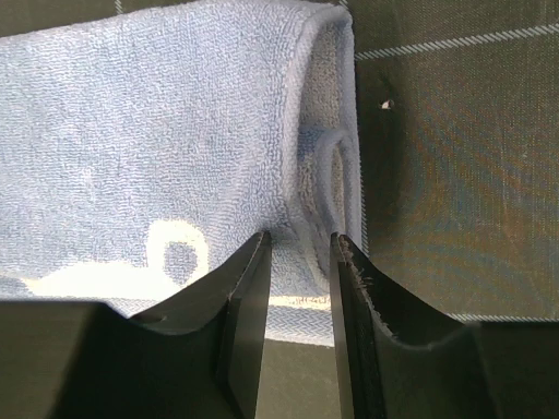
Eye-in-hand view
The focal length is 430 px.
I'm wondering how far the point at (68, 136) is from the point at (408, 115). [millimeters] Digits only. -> 147
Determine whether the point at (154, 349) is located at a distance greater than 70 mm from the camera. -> No.
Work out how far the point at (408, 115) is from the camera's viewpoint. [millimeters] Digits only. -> 160
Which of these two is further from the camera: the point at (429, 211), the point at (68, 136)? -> point at (68, 136)
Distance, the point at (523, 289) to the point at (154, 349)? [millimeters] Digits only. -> 159
